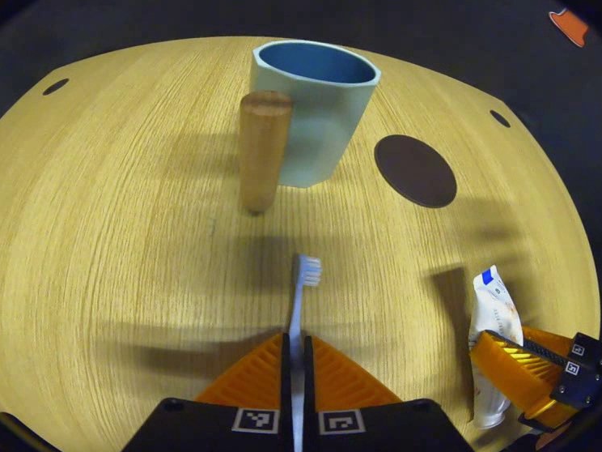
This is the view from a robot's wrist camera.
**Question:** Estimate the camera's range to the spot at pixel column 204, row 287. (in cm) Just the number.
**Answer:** 15.9

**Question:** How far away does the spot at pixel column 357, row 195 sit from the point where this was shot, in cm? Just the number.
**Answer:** 21.1

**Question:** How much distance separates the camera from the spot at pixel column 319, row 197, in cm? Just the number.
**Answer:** 20.5

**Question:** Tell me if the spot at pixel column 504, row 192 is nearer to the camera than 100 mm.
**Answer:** no

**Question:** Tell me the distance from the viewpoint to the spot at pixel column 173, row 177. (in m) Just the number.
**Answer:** 0.194

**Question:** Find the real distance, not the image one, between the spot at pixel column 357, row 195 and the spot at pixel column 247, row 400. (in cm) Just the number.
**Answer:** 18.5

